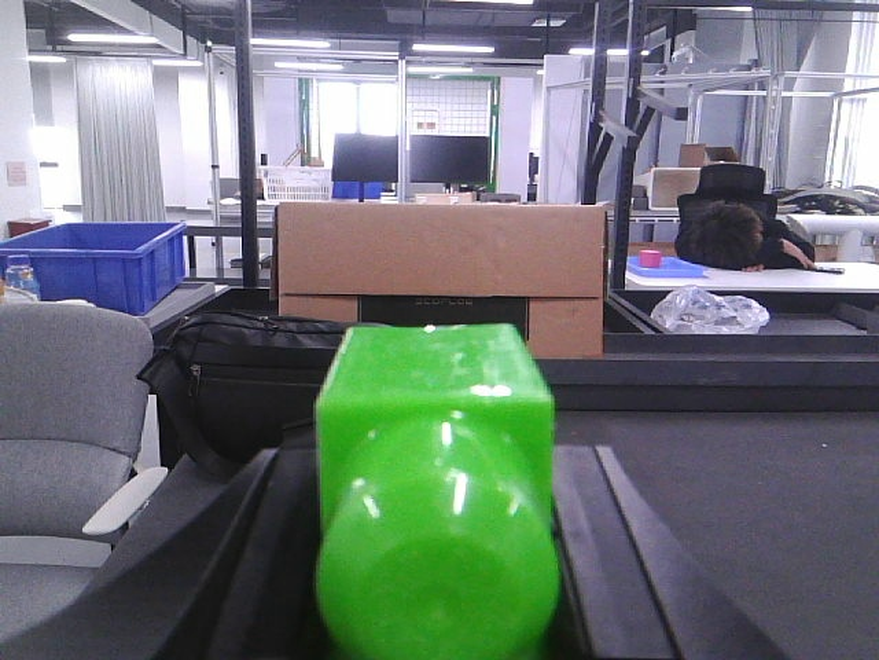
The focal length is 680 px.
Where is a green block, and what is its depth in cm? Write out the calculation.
Pixel: (436, 399)
Opposite edges: (320, 492), (552, 492)
Size in the image = 552 - 320 = 232 px
Real size ≈ 2.9 cm
Depth = focal length × real size / size in the image = 680 × 2.9 / 232 = 8.5 cm
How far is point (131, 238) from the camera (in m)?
1.75
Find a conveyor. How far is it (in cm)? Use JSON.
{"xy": [742, 510], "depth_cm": 69.0}
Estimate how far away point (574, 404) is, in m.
0.94
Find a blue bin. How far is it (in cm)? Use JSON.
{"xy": [91, 263], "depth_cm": 142.0}
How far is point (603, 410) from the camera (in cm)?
94.8
